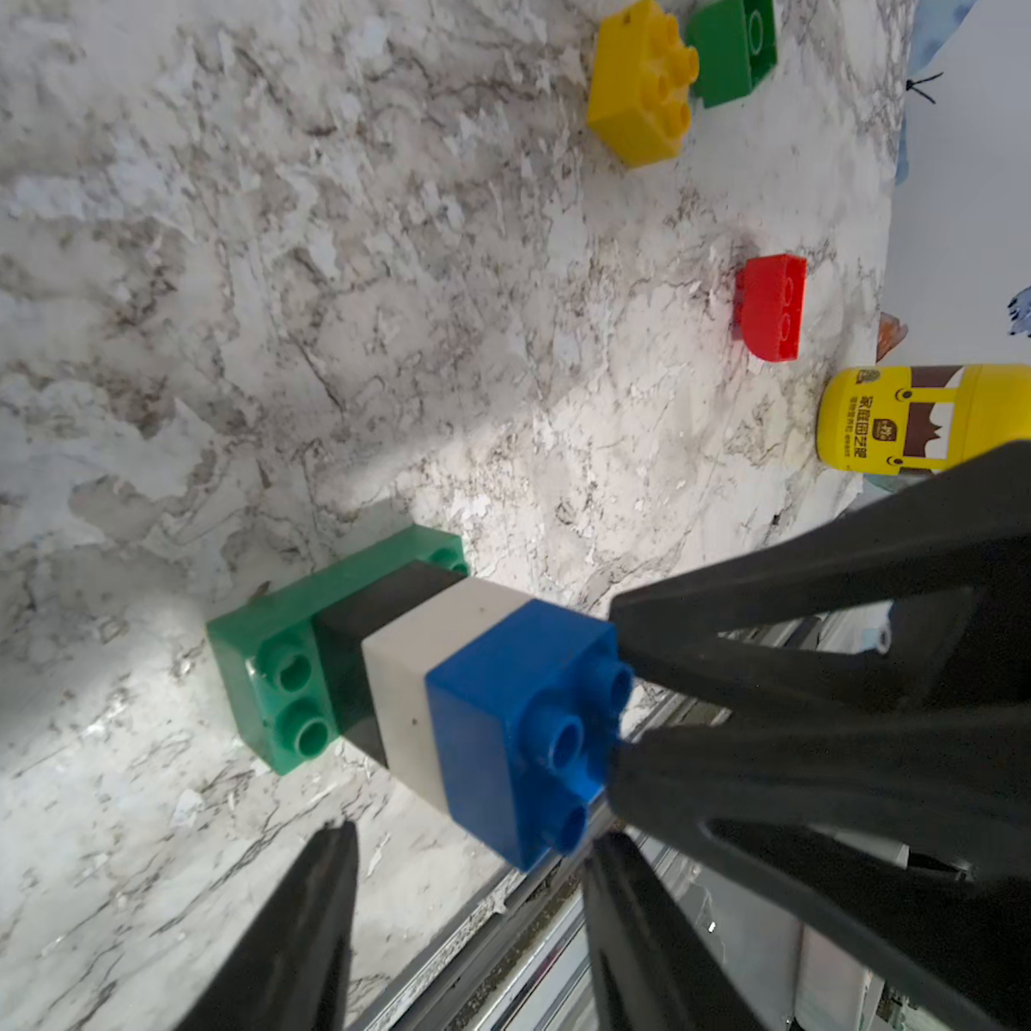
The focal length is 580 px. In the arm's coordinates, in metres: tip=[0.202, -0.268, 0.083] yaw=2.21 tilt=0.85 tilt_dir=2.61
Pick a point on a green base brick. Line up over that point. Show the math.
Green base brick: at (275, 642)
Going straight down, the gripper lands at: (311, 744)
Gap right in the picture ≈ -0.005 m
Gap up in the picture ≈ 0.023 m
Picture right, in the arm's axes = (cos(yaw), sin(yaw)) = (cos(2.21), sin(2.21)) = (-0.597, 0.803)
Picture up, in the arm's axes = (-sin(yaw), cos(yaw)) = (-0.803, -0.597)
Move = gap right · picture right + gap up · picture up = -0.005 · (-0.597, 0.803) + 0.023 · (-0.803, -0.597) = (-0.015, -0.018) m
Goal = tip + move = (0.202, -0.268) + (-0.015, -0.018) = (0.187, -0.286) m
Length of the move = √((-0.015)² + (-0.018)²) = 0.023 m
Already lined up (within 0.02 m)? 0.023 ≥ 0.02, so no
